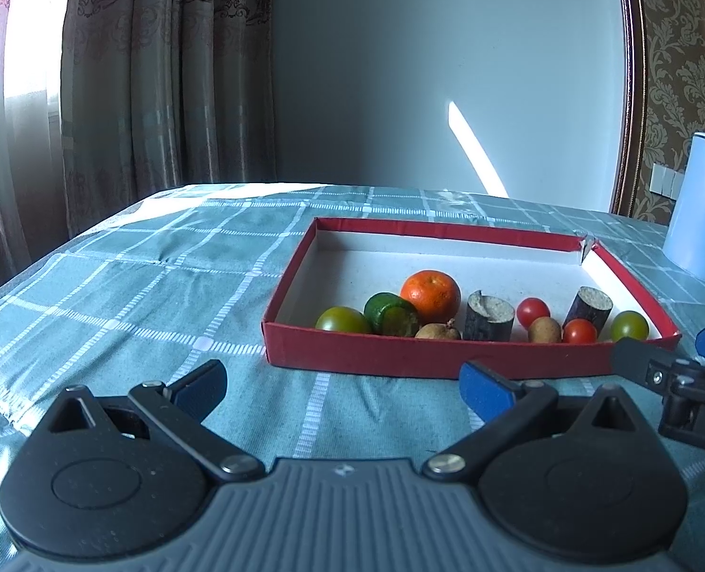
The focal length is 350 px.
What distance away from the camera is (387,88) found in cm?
105.5

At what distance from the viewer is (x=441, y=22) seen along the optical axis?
2.905 ft

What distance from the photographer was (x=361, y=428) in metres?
0.177

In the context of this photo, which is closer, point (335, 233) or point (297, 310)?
point (297, 310)

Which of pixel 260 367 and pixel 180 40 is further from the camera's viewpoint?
pixel 180 40

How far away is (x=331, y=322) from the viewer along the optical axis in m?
0.211

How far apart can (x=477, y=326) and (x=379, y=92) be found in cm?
109.6

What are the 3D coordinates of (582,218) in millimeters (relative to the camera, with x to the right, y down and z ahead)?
(435, -124, 554)

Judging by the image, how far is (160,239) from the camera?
39.2cm

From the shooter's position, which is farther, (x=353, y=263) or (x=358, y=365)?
(x=353, y=263)

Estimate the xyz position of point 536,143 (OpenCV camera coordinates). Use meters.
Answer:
(0.590, -0.449, 0.950)

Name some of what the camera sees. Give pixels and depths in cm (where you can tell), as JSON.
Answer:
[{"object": "shallow red box", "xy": [354, 352], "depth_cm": 20.2}, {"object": "light blue jug", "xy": [702, 210]}]

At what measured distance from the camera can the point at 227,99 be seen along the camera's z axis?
103.4 cm

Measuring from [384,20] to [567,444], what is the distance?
4.212 feet

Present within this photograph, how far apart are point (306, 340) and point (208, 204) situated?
1.378ft

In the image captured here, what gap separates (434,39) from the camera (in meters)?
0.921

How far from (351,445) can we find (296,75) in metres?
1.303

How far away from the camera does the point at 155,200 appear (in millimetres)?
564
